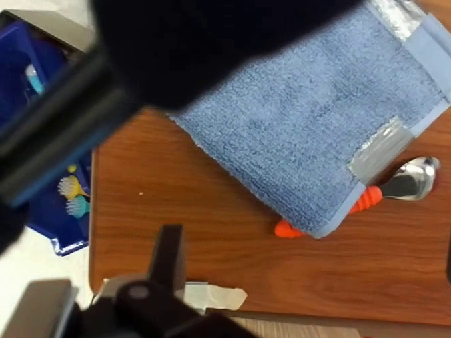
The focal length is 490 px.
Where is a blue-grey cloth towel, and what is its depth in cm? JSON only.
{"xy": [285, 121], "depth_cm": 31.0}
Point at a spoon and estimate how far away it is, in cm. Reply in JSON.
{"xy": [409, 185], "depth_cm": 35.6}
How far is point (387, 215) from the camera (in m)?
0.373
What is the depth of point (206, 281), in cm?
38.3
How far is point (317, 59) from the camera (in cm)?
30.4
